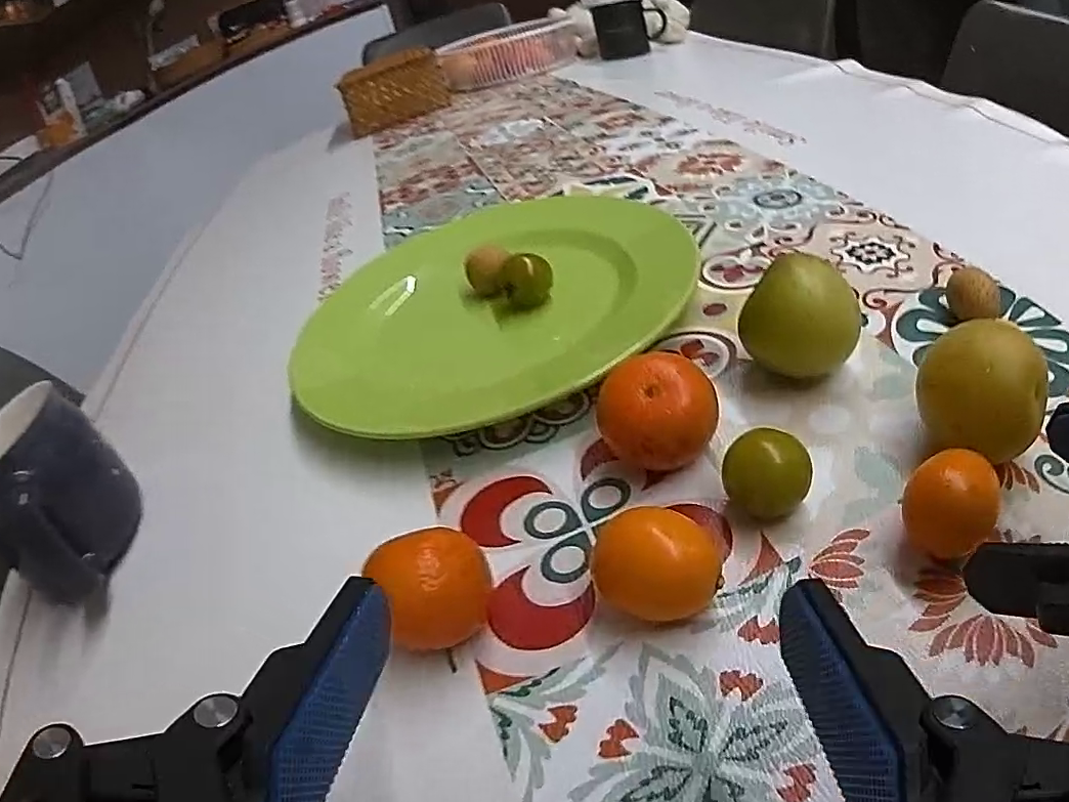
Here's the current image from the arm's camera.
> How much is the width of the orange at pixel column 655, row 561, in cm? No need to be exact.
about 4 cm
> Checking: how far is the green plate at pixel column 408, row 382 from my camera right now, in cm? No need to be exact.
about 30 cm
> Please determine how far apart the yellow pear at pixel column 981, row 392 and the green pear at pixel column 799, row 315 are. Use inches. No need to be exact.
about 3 in
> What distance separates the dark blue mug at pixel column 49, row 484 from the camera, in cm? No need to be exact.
about 21 cm
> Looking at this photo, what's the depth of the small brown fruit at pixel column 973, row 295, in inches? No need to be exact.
about 9 in
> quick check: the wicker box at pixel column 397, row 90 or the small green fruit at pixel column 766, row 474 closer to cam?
the small green fruit
